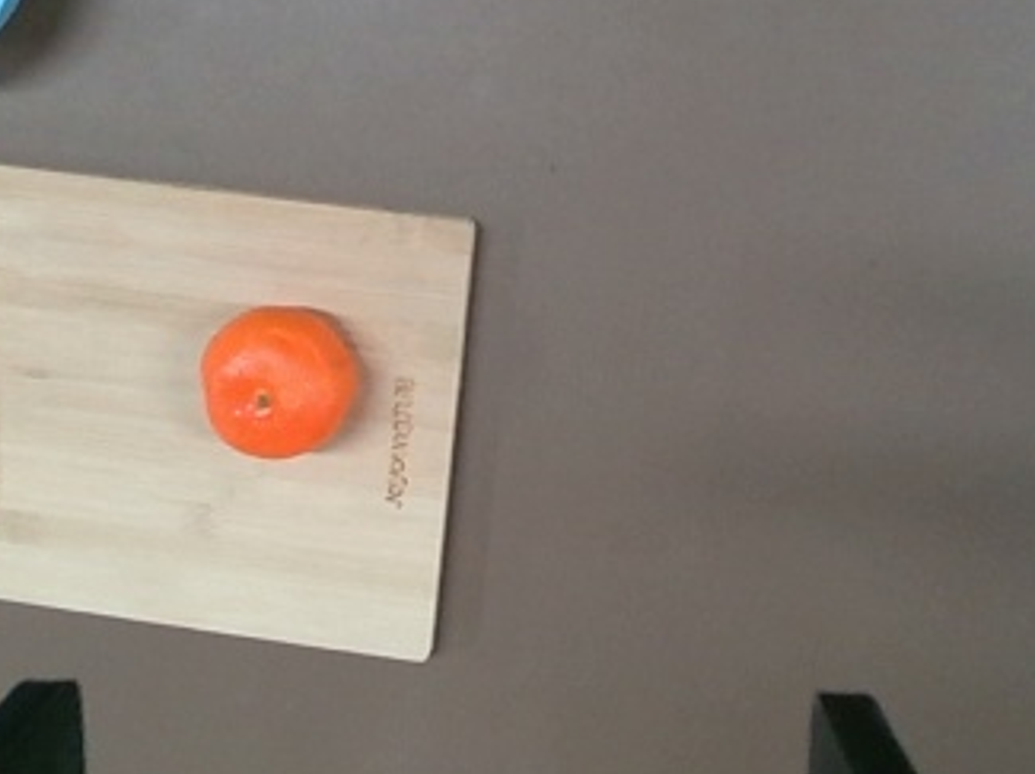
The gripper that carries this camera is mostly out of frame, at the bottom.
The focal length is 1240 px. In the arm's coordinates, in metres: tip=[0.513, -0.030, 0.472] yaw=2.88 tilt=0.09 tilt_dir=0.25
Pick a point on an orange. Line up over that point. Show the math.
Orange: pixel (278, 367)
Where the gripper would land: (579, 292)
Error right in the image: about -0.139 m
Error up in the image: about -0.025 m
Image right, in the arm's axes = (cos(yaw), sin(yaw)) = (cos(2.88), sin(2.88)) = (-0.966, 0.259)
Image up, in the arm's axes = (-sin(yaw), cos(yaw)) = (-0.259, -0.966)
Move = error right * image right + error up * image up = -0.139 * (-0.966, 0.259) + (-0.025) * (-0.259, -0.966) = (0.141, -0.012) m
New position = tip + move = (0.513, -0.030) + (0.141, -0.012) = (0.654, -0.042) m
Distance to move = sqrt(0.141^2 + (-0.012)^2) = 0.142 m
Lined up to begin with (within 0.02 m)? 0.142 >= 0.02, so no
